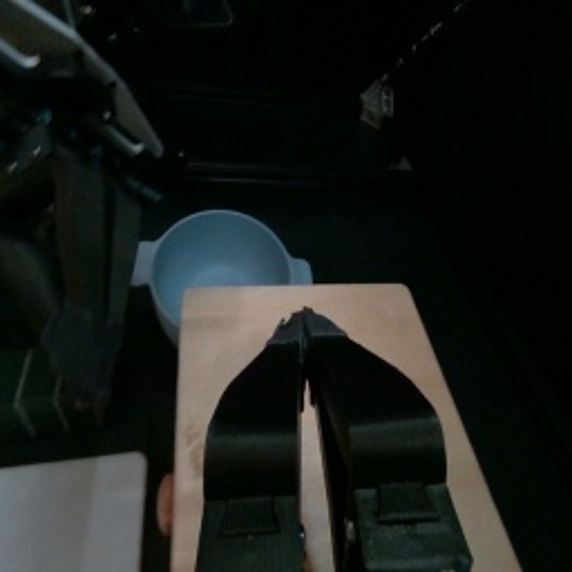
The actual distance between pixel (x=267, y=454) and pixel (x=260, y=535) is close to 1 cm.
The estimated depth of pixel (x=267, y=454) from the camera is 7 cm.
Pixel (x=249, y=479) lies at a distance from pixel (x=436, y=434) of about 4 cm.
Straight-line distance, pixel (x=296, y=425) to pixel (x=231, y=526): 2 cm.
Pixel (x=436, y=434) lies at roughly 7 cm from the camera.
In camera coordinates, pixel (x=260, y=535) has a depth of 7 cm.
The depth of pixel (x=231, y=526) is 7 cm.
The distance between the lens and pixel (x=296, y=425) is 8 cm.
